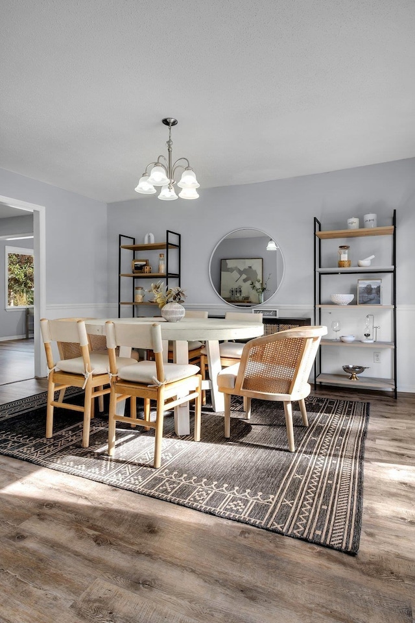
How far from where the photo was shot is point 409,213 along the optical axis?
404cm

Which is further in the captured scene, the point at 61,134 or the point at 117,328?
the point at 61,134

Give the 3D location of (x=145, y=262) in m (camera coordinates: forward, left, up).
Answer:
(5.41, 0.88, 0.69)

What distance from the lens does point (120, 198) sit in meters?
5.57

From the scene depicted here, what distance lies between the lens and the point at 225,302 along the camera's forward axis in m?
4.98

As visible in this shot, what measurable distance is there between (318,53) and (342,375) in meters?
3.12

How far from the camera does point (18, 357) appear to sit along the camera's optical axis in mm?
6227

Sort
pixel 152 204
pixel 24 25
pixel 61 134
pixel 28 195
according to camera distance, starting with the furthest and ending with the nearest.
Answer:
pixel 152 204 → pixel 28 195 → pixel 61 134 → pixel 24 25

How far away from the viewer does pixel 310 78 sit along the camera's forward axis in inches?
98.3

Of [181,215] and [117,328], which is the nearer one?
[117,328]

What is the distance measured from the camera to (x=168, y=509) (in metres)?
1.81

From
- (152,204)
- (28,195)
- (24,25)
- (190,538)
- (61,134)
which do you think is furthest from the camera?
(152,204)

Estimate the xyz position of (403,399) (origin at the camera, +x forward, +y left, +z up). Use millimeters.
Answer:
(3799, -1947, -872)

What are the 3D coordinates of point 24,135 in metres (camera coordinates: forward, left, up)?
(3.40, 1.62, 1.57)

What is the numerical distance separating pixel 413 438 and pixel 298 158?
2822 millimetres

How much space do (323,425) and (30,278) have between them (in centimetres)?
824

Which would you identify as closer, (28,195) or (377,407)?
(377,407)

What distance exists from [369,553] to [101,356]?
2.19 meters

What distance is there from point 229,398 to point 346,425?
40.8 inches

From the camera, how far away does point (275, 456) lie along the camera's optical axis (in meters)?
2.40

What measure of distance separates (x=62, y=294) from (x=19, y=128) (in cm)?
232

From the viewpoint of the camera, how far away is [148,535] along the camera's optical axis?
162 centimetres

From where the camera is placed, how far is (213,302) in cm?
507
